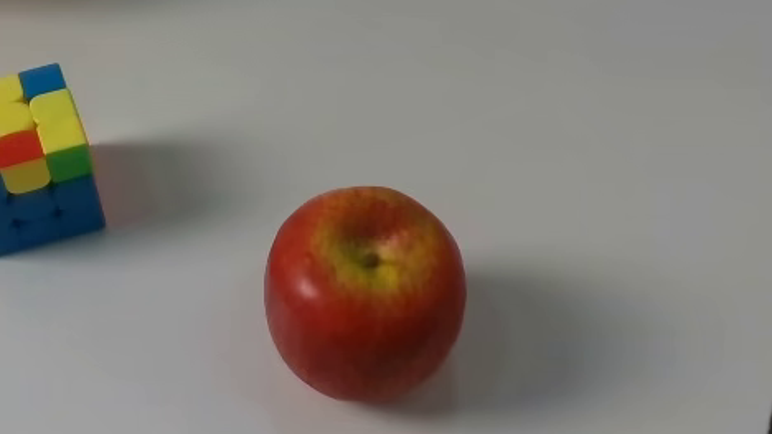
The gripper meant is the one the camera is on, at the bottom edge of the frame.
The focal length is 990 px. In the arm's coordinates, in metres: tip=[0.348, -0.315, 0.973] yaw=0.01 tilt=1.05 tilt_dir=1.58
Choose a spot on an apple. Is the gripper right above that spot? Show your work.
Apple: pixel (363, 292)
Spot straight below the gripper: below the picture
Gap right in the picture ≈ 0.004 m
Gap up in the picture ≈ 0.129 m
Picture right, in the arm's axes = (cos(yaw), sin(yaw)) = (cos(0.01), sin(0.01)) = (1.000, 0.010)
Picture up, in the arm's axes = (-sin(yaw), cos(yaw)) = (-0.010, 1.000)
Move = gap right * picture right + gap up * picture up = 0.004 * (1.000, 0.010) + 0.129 * (-0.010, 1.000) = (0.003, 0.129) m
Goal = tip + move = (0.348, -0.315) + (0.003, 0.129) = (0.351, -0.186) m
Length of the move = sqrt(0.003^2 + 0.129^2) = 0.129 m
Lined up (within 0.02 m)? 0.129 >= 0.02, so no
